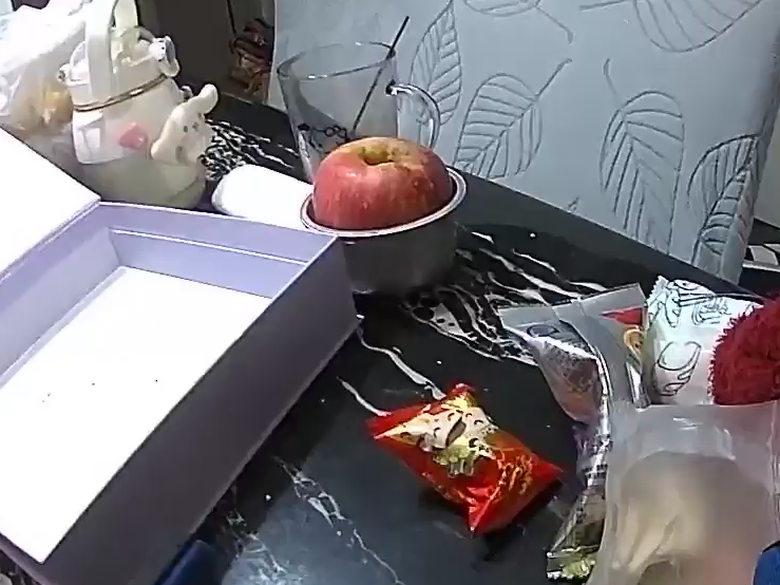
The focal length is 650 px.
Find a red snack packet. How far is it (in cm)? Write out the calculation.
Position in the image: (480, 467)
Edge pixels: (413, 404), (523, 508)
Span in the image = √((523 − 413)² + (508 − 404)²) = 151 px
Actual span ≈ 6.2 cm
Distance from the camera = focal length × actual span ÷ span in the image = 650 × 6.2 ÷ 151 = 26.7 cm
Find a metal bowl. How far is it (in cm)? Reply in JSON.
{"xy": [404, 258], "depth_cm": 35.6}
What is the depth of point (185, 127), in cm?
43.5
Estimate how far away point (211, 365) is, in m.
0.262
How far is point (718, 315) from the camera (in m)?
0.285
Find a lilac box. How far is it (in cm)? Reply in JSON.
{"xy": [81, 366], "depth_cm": 35.1}
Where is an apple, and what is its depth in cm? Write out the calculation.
Position in the image: (375, 181)
Edge pixels: (312, 183), (451, 183)
Span in the image = 451 − 312 = 139 px
Actual span ≈ 7.8 cm
Distance from the camera = focal length × actual span ÷ span in the image = 650 × 7.8 ÷ 139 = 36.5 cm
